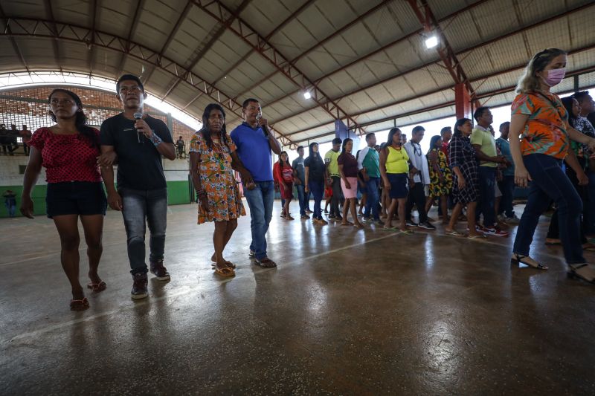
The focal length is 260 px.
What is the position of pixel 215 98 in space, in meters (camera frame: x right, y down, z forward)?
(-5.28, -6.40, 16.83)

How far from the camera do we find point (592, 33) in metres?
7.79

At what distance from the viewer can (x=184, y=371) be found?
107cm

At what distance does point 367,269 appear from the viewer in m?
2.29

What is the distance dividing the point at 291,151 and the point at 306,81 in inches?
299

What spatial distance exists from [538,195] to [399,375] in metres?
2.00

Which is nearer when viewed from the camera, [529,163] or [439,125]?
[529,163]

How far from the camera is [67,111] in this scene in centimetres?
185

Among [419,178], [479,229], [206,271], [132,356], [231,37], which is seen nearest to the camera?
[132,356]

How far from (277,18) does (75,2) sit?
851 cm

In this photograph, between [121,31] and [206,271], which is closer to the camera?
[206,271]

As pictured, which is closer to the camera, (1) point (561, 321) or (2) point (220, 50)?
(1) point (561, 321)

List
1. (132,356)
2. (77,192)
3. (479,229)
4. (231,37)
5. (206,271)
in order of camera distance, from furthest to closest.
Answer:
(231,37), (479,229), (206,271), (77,192), (132,356)

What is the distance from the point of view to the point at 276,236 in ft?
13.1

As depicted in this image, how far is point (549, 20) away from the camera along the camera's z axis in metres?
7.69

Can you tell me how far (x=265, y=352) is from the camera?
117 cm

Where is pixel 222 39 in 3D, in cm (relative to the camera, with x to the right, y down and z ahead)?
(-338, -719, 1184)

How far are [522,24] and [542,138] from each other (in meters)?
9.39

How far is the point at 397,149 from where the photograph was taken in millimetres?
3986

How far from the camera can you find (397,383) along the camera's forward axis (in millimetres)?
957

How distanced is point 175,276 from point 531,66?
3.44 m

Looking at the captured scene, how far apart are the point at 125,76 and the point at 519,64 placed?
12147 mm

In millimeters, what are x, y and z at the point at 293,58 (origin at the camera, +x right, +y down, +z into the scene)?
(-188, -6432, 12055)
